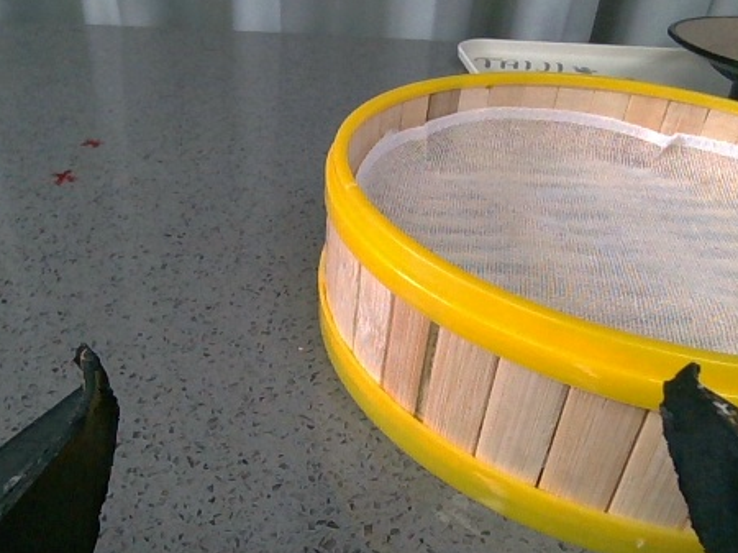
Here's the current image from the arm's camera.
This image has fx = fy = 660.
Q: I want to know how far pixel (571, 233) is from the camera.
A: approximately 27.2 centimeters
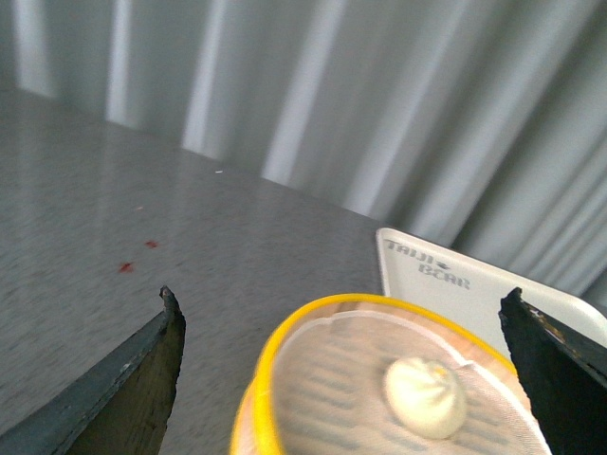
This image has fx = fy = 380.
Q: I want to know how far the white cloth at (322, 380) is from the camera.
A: approximately 27.1 centimeters
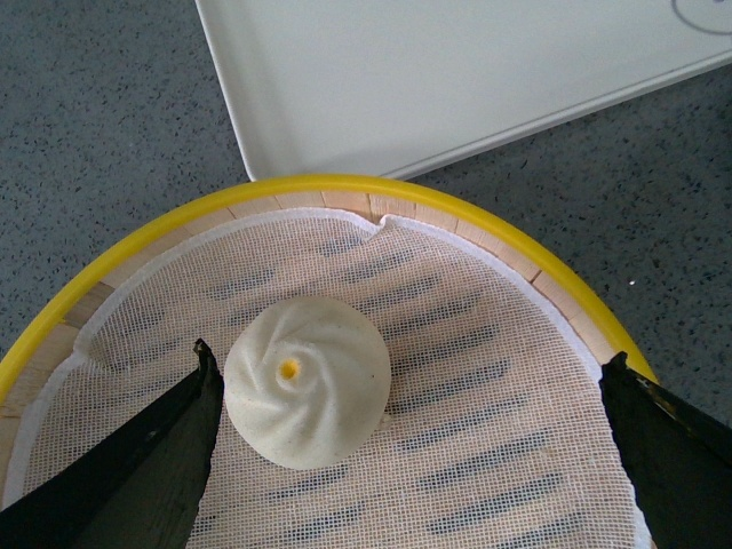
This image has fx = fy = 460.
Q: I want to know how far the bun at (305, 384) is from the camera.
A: approximately 14.0 centimeters
